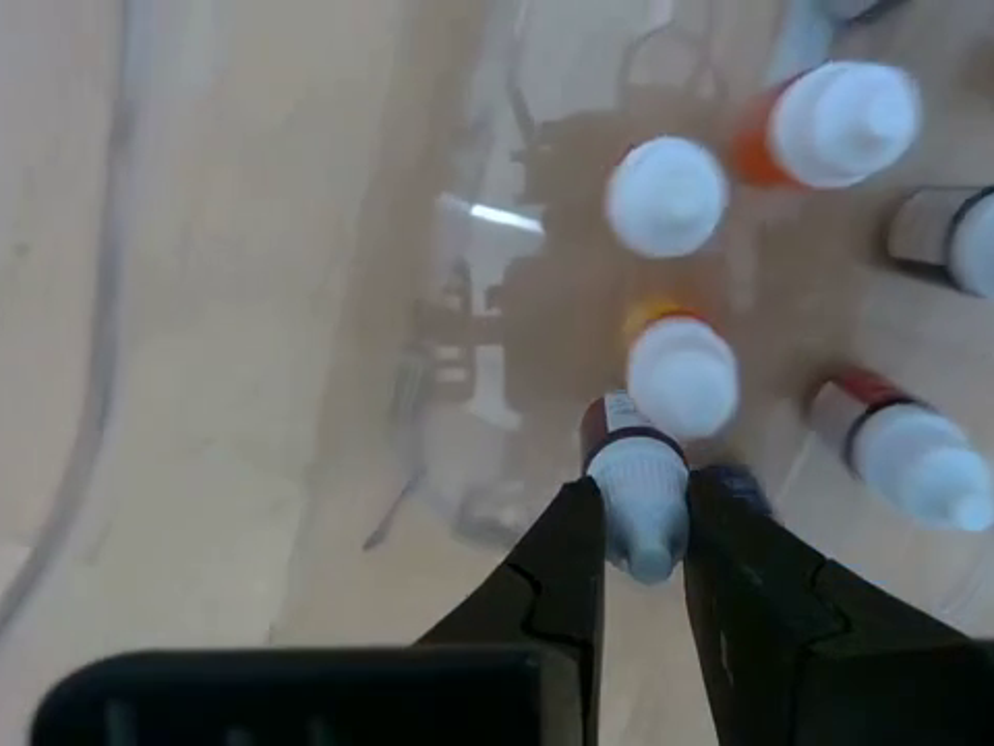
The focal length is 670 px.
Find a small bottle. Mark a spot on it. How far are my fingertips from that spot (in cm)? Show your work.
Where the fingertips would meet: at (635, 497), depth ≈ 11.0 cm
Small bottle: at (905, 448), depth ≈ 10.9 cm
Ahead = object depth − fingertip depth = 10.9 − 11.0 = -0.1 cm
Right of the fingertips ≈ 4.4 cm
Down from the fingertips ≈ -0.8 cm
Total distance = √(ahead² + right² + down²) = √((-0.1)² + 4.4² + (-0.8)²) = 4.5 cm
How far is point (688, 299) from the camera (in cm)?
13.6
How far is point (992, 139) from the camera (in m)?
0.126
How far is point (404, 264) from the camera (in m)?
0.136
